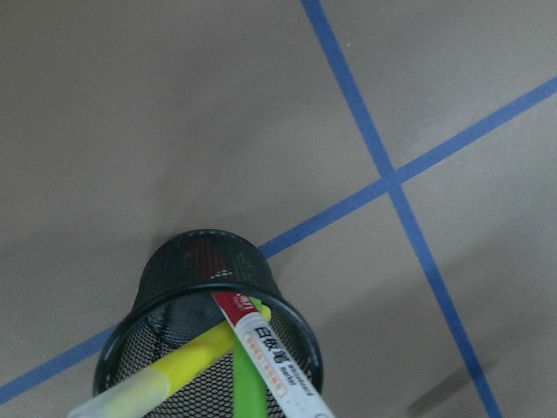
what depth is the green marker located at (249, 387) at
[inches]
5.8 in
